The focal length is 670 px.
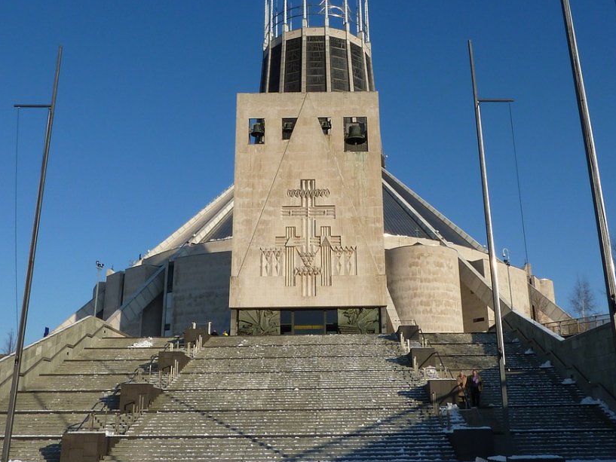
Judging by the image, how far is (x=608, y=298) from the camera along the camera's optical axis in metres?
9.10

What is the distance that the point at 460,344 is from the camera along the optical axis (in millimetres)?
24205

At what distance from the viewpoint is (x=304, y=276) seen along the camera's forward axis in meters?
28.2

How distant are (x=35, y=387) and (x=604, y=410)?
16.2 m

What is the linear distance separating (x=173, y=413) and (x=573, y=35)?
1304cm

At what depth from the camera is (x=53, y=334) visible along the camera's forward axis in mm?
23310

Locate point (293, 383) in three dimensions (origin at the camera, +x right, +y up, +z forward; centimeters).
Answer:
(-41, -445, 1973)

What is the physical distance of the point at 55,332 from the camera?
23608mm

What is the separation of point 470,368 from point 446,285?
1435 cm

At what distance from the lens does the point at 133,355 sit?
23866 mm

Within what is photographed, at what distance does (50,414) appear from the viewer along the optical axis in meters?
18.0

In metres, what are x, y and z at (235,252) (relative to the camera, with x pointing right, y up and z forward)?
(-3.06, -0.91, 28.53)

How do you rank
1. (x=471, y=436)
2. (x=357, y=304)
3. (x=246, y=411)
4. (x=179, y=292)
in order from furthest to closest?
(x=179, y=292) > (x=357, y=304) > (x=246, y=411) > (x=471, y=436)

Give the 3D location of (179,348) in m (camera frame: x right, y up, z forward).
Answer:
(-4.51, -4.11, 23.82)

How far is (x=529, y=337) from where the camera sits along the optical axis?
941 inches

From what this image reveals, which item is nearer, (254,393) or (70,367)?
(254,393)

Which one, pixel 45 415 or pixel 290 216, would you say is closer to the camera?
pixel 45 415

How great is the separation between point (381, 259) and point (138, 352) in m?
10.5

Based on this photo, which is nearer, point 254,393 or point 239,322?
point 254,393

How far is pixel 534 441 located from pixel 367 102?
1865cm

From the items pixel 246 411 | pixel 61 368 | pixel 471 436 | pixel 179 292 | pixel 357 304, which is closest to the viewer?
pixel 471 436

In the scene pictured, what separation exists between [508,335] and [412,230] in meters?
17.9

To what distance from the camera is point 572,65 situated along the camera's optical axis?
1021 centimetres
